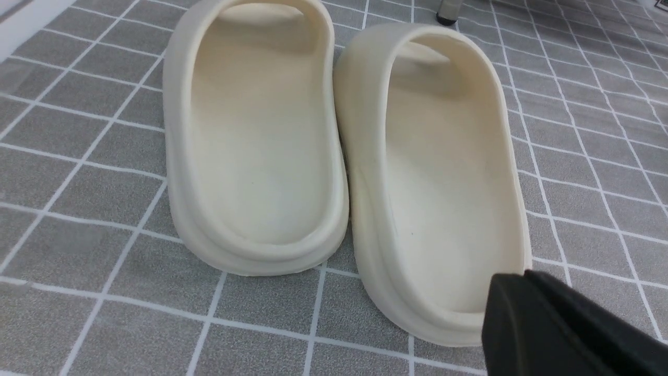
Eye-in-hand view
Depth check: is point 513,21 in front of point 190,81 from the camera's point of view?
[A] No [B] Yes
A
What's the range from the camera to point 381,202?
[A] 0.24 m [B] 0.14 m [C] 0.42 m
A
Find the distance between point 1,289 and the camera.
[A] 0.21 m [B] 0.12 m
A
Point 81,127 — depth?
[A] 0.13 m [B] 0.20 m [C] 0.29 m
C
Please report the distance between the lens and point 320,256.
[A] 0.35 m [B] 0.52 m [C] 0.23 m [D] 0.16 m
C
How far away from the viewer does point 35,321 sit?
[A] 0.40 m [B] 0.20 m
B
